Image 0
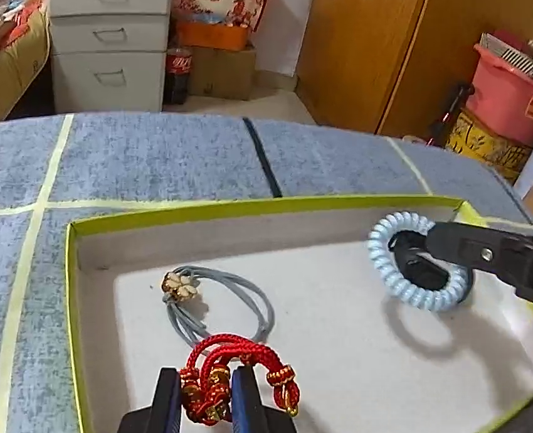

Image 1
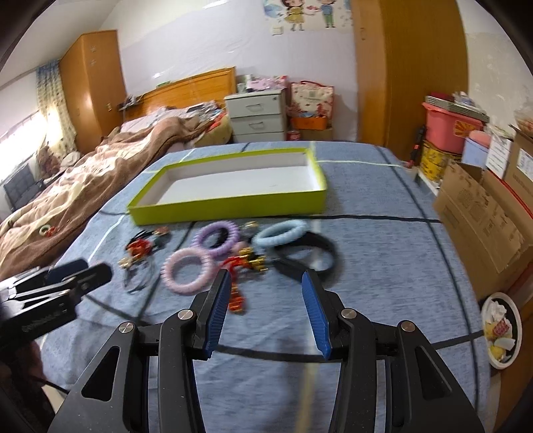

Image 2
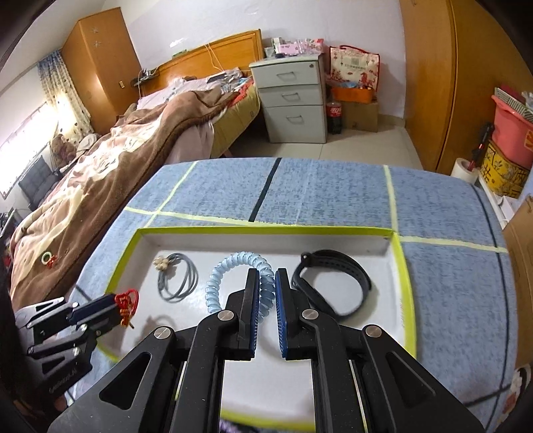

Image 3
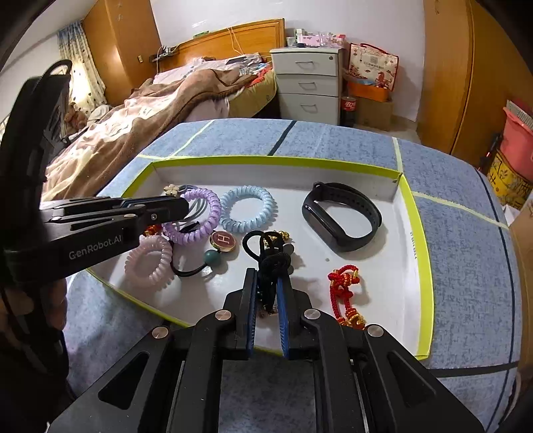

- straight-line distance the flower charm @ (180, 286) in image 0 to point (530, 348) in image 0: 9.5 inches
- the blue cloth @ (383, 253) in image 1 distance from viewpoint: 7.4 inches
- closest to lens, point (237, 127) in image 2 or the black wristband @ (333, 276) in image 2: The black wristband @ (333, 276) in image 2
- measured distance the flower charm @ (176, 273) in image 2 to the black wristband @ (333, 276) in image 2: 6.3 inches
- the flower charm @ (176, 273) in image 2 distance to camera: 8.0 inches
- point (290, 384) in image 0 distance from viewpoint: 4.7 inches
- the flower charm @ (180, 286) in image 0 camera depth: 6.8 inches
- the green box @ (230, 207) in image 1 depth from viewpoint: 9.6 inches
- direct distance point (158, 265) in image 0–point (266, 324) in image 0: 2.5 inches
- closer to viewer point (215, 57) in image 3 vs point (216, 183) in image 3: Point (216, 183) in image 3
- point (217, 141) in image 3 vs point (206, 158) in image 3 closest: Point (206, 158) in image 3
